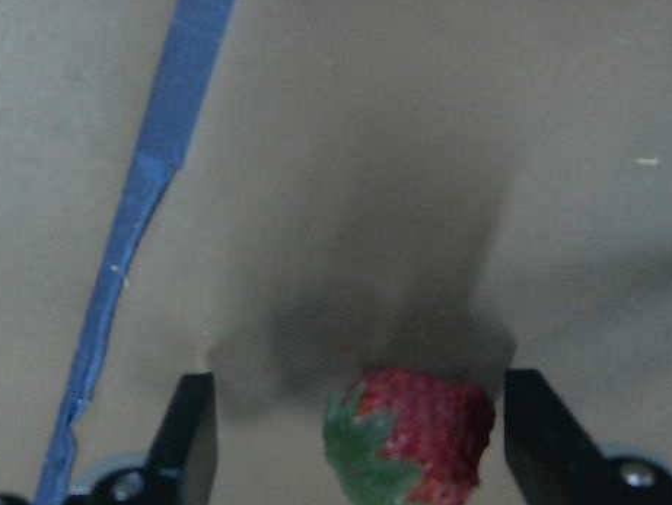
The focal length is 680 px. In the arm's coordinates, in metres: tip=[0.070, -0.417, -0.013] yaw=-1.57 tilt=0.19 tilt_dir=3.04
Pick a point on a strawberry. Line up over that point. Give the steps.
Strawberry: pixel (407, 435)
Going straight down, the gripper lands at: (358, 403)
Gap right in the picture ≈ 0.008 m
Gap up in the picture ≈ 0.012 m, ignoring height (the point only appears below the landing spot because of the viewpoint)
Picture right, in the arm's axes = (cos(yaw), sin(yaw)) = (cos(-1.57), sin(-1.57)) = (0.001, -1.000)
Picture up, in the arm's axes = (-sin(yaw), cos(yaw)) = (1.000, 0.001)
Move = gap right · picture right + gap up · picture up = 0.008 · (0.001, -1.000) + 0.012 · (1.000, 0.001) = (0.012, -0.008) m
New position = tip + move = (0.070, -0.417) + (0.012, -0.008) = (0.082, -0.425) m
Distance to move = √(0.012² + (-0.008)²) = 0.014 m
Lined up before the move (within 0.02 m)? 0.014 < 0.02, so yes
